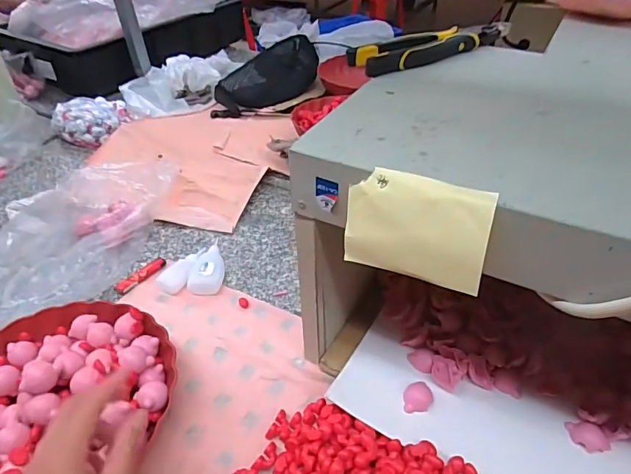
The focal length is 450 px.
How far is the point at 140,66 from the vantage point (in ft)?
3.633

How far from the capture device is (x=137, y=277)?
620 mm

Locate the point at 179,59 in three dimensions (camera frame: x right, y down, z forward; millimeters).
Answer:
(-307, -400, 1009)

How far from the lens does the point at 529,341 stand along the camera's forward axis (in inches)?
19.18

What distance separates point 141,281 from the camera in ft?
2.015

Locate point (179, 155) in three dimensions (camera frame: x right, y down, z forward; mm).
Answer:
(-256, -153, 845)

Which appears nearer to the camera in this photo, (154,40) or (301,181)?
(301,181)

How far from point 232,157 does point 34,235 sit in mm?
366

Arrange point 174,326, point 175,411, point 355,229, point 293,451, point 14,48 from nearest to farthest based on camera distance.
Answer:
point 355,229, point 293,451, point 175,411, point 174,326, point 14,48

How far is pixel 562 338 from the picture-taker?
0.486 meters

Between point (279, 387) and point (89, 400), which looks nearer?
point (89, 400)

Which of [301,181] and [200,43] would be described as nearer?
[301,181]

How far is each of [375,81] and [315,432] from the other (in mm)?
343

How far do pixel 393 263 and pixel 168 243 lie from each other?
0.459m

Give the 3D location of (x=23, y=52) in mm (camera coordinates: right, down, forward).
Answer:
(-720, -455, 1105)

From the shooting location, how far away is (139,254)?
677mm

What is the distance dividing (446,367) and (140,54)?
1025 millimetres

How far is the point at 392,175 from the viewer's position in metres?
0.310

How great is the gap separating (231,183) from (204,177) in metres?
0.053

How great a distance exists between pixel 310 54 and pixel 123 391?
0.995 m

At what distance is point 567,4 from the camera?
61.1 centimetres

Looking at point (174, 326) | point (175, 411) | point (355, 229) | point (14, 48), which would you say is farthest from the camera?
point (14, 48)

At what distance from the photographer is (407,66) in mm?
452
